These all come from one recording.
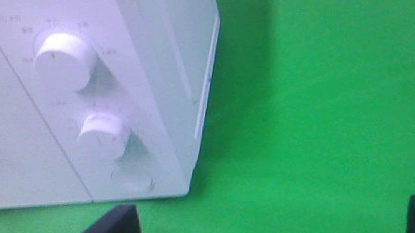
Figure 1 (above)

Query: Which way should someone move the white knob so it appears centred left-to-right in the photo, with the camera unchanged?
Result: right
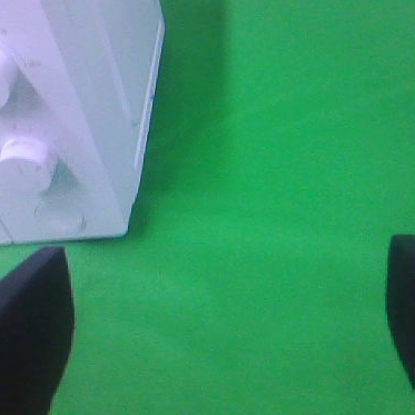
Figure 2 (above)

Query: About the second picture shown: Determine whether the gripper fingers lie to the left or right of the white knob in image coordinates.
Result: right
